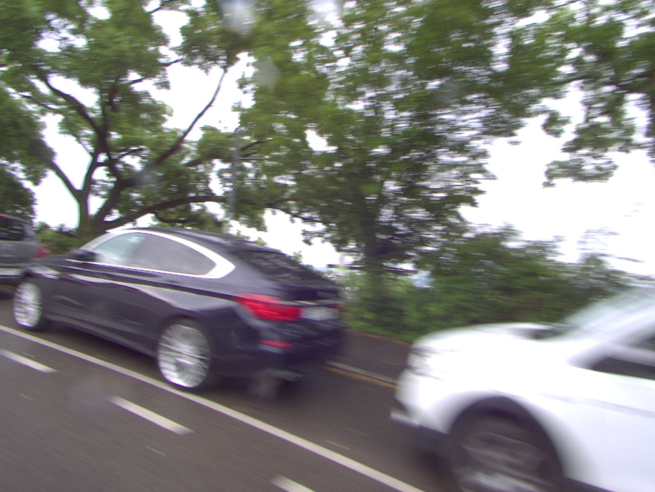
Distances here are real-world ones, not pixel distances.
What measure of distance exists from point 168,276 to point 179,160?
1187 cm

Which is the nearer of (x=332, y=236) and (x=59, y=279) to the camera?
(x=59, y=279)

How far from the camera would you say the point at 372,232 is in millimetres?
8250

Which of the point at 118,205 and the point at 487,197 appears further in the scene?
the point at 118,205

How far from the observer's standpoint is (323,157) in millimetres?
7463

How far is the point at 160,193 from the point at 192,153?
2803 millimetres

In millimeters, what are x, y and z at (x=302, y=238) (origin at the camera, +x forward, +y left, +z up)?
(17832, 1094, 316)

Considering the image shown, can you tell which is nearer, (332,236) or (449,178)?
(449,178)

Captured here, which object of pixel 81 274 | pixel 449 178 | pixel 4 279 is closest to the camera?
pixel 81 274

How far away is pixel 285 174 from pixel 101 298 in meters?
3.97

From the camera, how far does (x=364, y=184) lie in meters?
7.76

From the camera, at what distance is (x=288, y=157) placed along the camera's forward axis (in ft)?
27.6

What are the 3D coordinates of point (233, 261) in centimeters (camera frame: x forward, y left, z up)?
(417, 96, -16)

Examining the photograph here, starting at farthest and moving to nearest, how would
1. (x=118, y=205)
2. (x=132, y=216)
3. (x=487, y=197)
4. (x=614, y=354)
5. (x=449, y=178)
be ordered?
(x=118, y=205) > (x=132, y=216) > (x=449, y=178) > (x=487, y=197) > (x=614, y=354)

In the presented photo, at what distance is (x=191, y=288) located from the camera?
4.08m

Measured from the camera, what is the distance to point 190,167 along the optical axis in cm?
1522

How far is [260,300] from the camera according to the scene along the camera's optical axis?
381 centimetres

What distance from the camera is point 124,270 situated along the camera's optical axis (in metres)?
4.71

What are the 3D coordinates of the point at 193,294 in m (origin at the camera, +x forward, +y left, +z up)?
(4.02, 1.31, -0.46)

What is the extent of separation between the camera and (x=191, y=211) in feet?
60.7

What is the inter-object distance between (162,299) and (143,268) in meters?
0.76

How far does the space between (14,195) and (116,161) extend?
3.47 m

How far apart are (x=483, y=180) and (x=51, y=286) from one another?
836 cm
